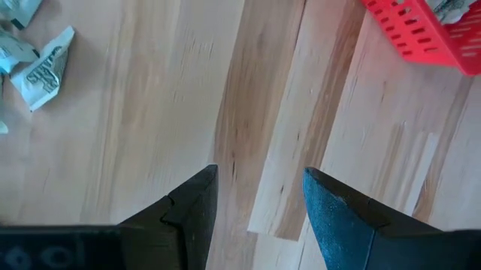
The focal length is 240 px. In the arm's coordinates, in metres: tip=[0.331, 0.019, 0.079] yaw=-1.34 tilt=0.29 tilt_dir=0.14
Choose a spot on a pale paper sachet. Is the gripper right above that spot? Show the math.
Pale paper sachet: at (37, 81)
Spot straight below the gripper: (252, 155)
Gap right in the picture: about -0.156 m
Gap up in the picture: about 0.055 m
Picture right, in the arm's axes = (cos(yaw), sin(yaw)) = (cos(-1.34), sin(-1.34)) = (0.229, -0.973)
Picture up, in the arm's axes = (-sin(yaw), cos(yaw)) = (0.973, 0.229)
Move = gap right * picture right + gap up * picture up = -0.156 * (0.229, -0.973) + 0.055 * (0.973, 0.229) = (0.018, 0.164) m
Target = tip + move = (0.331, 0.019) + (0.018, 0.164) = (0.349, 0.183) m
Length of the move = sqrt(0.018^2 + 0.164^2) = 0.165 m
Lined up (within 0.02 m)? 0.165 >= 0.02, so no
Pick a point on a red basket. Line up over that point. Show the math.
Red basket: at (428, 42)
Spot straight below the gripper: (252, 155)
Gap right in the picture: about 0.100 m
Gap up in the picture: about 0.072 m
Picture right, in the arm's axes = (cos(yaw), sin(yaw)) = (cos(-1.34), sin(-1.34)) = (0.229, -0.973)
Picture up, in the arm's axes = (-sin(yaw), cos(yaw)) = (0.973, 0.229)
Move = gap right * picture right + gap up * picture up = 0.100 * (0.229, -0.973) + 0.072 * (0.973, 0.229) = (0.093, -0.081) m
Target = tip + move = (0.331, 0.019) + (0.093, -0.081) = (0.424, -0.062) m
Length of the move = sqrt(0.093^2 + (-0.081)^2) = 0.123 m
Already lined up (within 0.02 m)? 0.123 >= 0.02, so no
